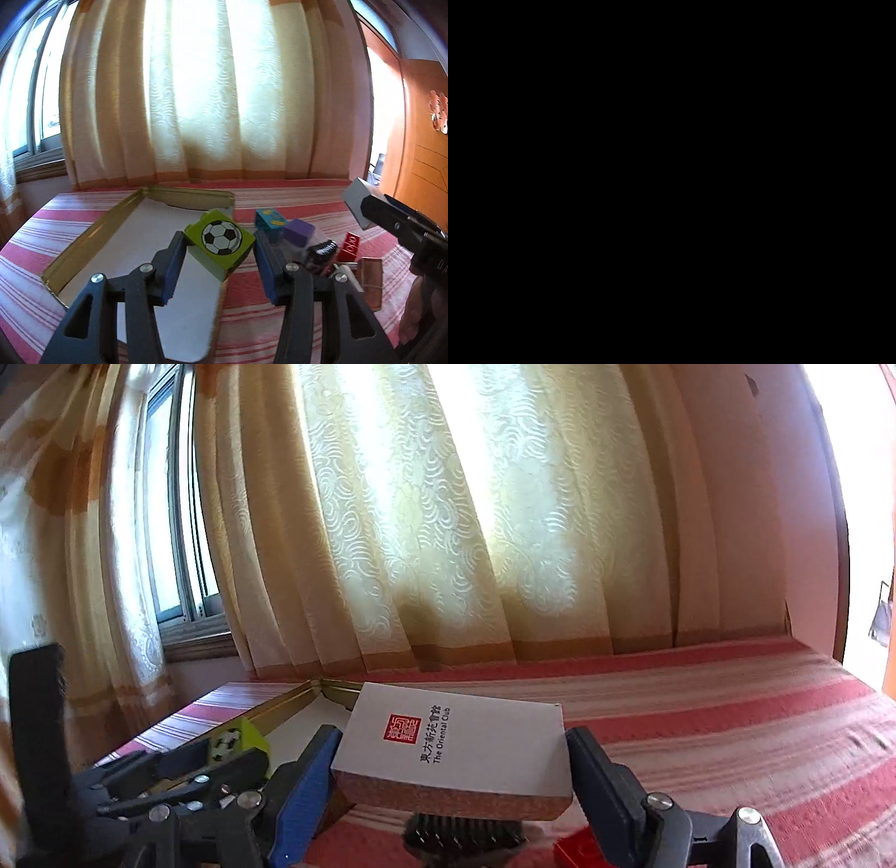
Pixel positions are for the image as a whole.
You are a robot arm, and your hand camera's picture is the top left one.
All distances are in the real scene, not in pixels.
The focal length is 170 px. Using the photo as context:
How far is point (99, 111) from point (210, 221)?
1.500 ft

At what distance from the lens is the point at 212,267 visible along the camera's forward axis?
107 mm

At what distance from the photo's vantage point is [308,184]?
0.511m

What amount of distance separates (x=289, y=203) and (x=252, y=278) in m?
0.251

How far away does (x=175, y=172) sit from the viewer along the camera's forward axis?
0.472 m

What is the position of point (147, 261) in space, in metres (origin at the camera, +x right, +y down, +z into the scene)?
(-0.099, 0.096, 0.207)

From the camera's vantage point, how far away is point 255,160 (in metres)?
0.514

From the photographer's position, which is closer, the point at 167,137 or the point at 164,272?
the point at 164,272

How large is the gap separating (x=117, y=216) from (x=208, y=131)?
320 mm

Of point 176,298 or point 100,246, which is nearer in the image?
point 176,298

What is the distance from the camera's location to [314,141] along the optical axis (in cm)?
51.2

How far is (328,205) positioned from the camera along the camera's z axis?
383mm

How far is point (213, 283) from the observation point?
18.2 cm

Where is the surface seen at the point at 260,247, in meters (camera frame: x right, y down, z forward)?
(0.025, 0.034, 0.098)

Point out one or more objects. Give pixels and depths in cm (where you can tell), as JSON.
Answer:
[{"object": "purple block", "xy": [299, 237], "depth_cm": 21.1}, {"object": "striped red bed cover", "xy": [254, 321], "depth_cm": 13.7}, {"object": "red brick", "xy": [350, 248], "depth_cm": 20.0}, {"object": "teal block", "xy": [270, 221], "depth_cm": 26.7}, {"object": "gold-rimmed tray", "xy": [93, 246], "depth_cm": 19.3}, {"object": "brown box", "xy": [370, 280]}]

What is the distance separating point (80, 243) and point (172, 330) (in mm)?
164

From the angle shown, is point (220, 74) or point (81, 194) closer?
point (220, 74)

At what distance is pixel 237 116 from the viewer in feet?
1.424
